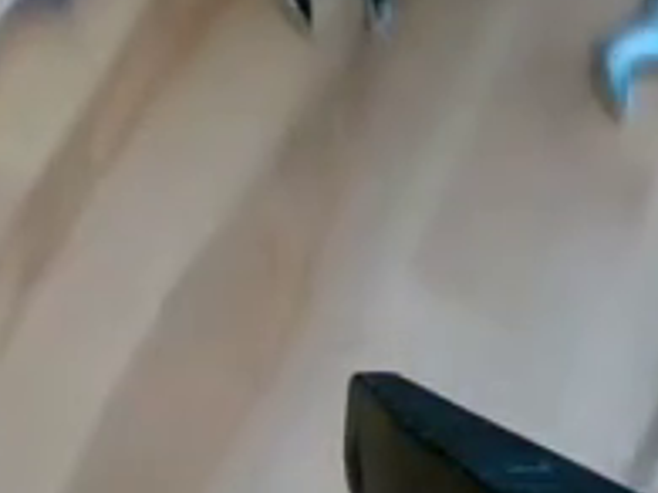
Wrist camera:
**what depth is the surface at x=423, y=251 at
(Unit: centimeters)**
26.8

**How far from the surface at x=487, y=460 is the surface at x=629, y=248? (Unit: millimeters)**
195

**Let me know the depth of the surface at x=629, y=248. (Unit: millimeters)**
274

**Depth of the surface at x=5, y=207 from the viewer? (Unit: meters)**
0.260

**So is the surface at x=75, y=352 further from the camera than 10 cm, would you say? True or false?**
true

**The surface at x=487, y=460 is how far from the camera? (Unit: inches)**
3.5

